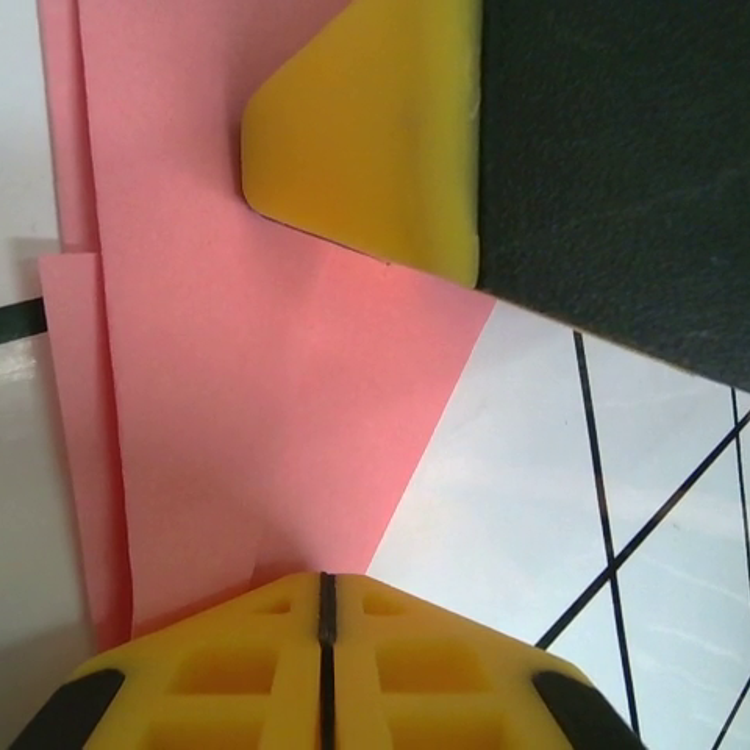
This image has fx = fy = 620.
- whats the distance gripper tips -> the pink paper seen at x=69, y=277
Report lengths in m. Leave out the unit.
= 0.059
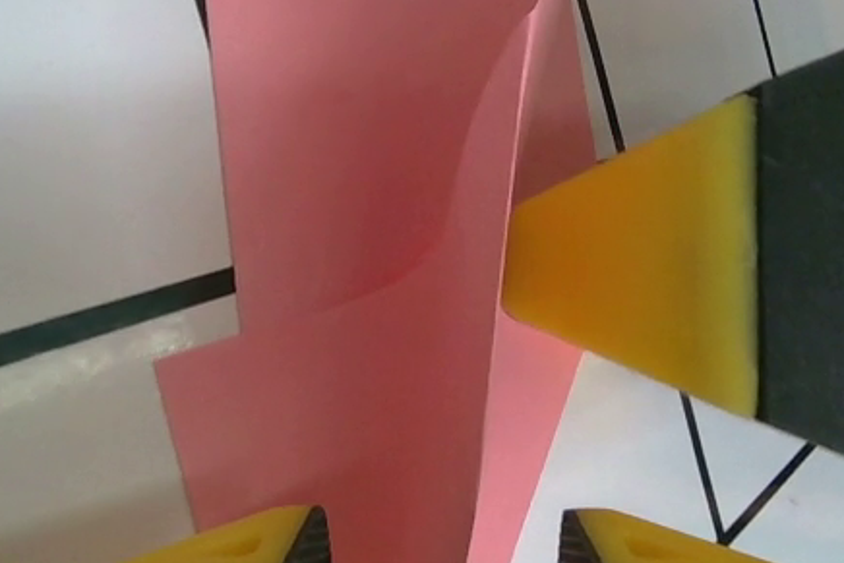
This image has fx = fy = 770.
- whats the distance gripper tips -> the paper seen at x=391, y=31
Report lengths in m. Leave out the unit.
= 0.091
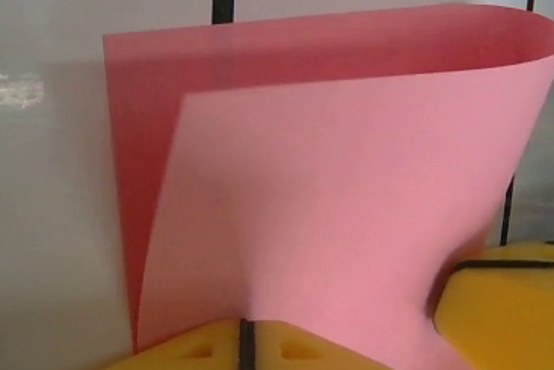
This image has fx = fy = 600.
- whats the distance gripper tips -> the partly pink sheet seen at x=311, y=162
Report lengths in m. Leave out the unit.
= 0.032
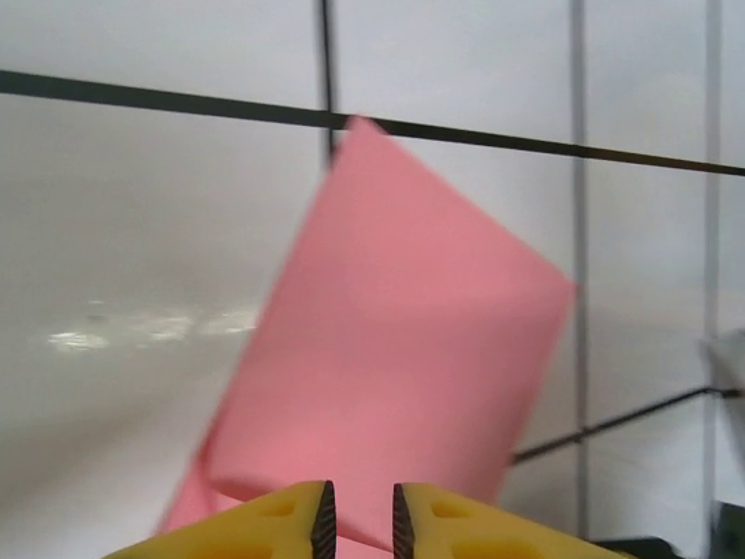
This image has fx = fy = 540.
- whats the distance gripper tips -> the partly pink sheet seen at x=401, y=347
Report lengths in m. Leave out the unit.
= 0.058
